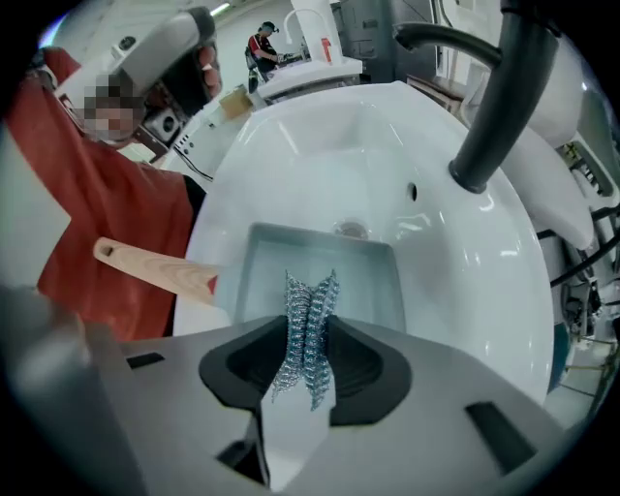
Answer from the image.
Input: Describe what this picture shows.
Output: A gripper holds a shiny mesh item over a sink with a rectangular container in it, with a dark faucet on the right and people in the background.
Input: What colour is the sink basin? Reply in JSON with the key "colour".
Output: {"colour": "white"}
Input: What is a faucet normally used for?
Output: Supplying and controlling running water
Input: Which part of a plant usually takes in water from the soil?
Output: The roots
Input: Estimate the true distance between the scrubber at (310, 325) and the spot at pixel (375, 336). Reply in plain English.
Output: The vector from the scrubber at (310, 325) to the spot at pixel (375, 336) has a length of 2 in.
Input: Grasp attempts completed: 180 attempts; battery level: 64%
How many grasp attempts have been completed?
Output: 180 grasp attempts have been completed.
